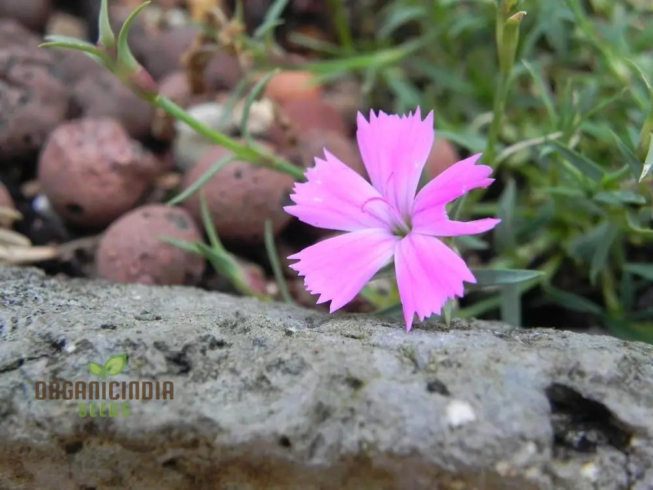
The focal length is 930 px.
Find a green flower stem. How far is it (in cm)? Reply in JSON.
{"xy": [501, 94], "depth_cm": 11.8}
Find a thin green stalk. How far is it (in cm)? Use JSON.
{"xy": [230, 142], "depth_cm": 12.5}
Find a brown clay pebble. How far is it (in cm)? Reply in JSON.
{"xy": [94, 172], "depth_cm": 14.4}
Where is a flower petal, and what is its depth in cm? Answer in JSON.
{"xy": [344, 263], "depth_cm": 10.4}
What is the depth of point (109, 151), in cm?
14.6
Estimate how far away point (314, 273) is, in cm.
10.4
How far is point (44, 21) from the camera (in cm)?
18.5
